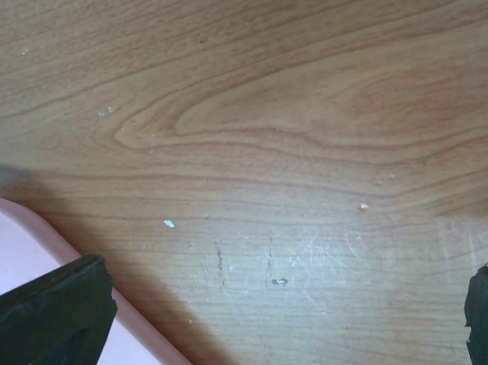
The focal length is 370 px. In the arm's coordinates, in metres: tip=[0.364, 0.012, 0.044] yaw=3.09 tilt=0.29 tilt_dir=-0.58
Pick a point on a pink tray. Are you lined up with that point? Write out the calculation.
Pink tray: pixel (25, 248)
Where the gripper would land: (317, 221)
Offset right in the image ~ -0.114 m
Offset up in the image ~ -0.020 m
Image right, in the arm's axes = (cos(yaw), sin(yaw)) = (cos(3.09), sin(3.09)) = (-0.999, 0.052)
Image up, in the arm's axes = (-sin(yaw), cos(yaw)) = (-0.052, -0.999)
Move = offset right * image right + offset up * image up = -0.114 * (-0.999, 0.052) + (-0.020) * (-0.052, -0.999) = (0.115, 0.014) m
Target = tip + move = (0.364, 0.012) + (0.115, 0.014) = (0.479, 0.026) m
Distance to move = sqrt(0.115**2 + 0.014**2) = 0.116 m
Lined up (within 0.02 m)? 0.116 >= 0.02, so no
